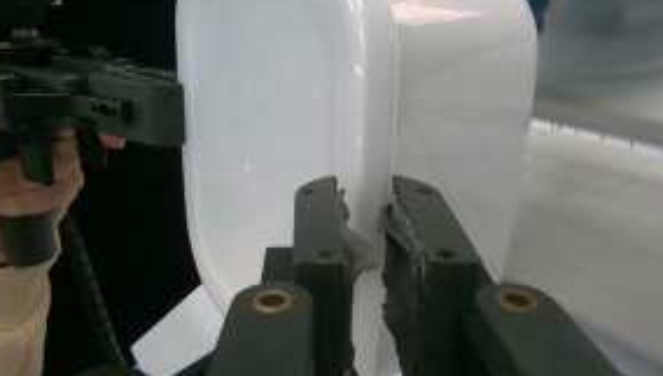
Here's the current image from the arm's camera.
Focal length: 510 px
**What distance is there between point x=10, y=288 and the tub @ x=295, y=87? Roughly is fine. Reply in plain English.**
Just about 23 cm.

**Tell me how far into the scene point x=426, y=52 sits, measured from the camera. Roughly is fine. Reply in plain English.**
12 cm from the camera.

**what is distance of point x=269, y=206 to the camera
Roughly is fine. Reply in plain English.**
Roughly 17 cm.

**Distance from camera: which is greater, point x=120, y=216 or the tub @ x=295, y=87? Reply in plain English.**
Point x=120, y=216.

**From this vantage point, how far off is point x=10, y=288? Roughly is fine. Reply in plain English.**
That's 27 cm.

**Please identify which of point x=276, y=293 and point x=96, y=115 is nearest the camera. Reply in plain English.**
Point x=276, y=293 is nearer.

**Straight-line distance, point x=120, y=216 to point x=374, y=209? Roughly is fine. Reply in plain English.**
About 119 cm apart.

